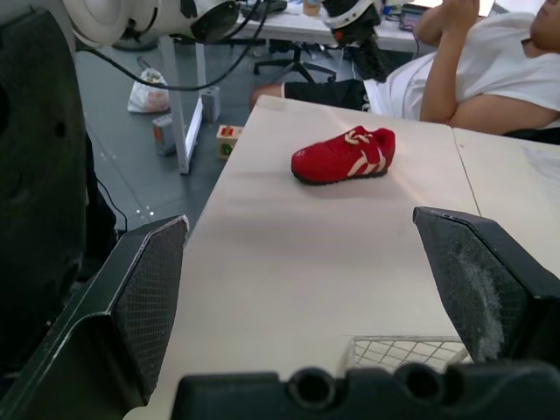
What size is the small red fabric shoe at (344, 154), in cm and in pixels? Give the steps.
True size ≈ 15.2 cm
Endpoints: (291, 162), (394, 147)
Size in pixels = √((394 − 291)² + (162 − 147)²) = 104 px
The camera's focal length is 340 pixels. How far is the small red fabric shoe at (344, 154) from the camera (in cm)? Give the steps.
Distance = focal length × true size / size in pixels = 340 × 15.2 / 104 = 49.7 cm
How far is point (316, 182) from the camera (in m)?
0.489
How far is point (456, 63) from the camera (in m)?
0.798
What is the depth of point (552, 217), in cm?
48.9
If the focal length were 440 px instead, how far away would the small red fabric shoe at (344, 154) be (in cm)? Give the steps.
Distance = focal length × true size / size in pixels = 440 × 15.2 / 104 = 64.3 cm
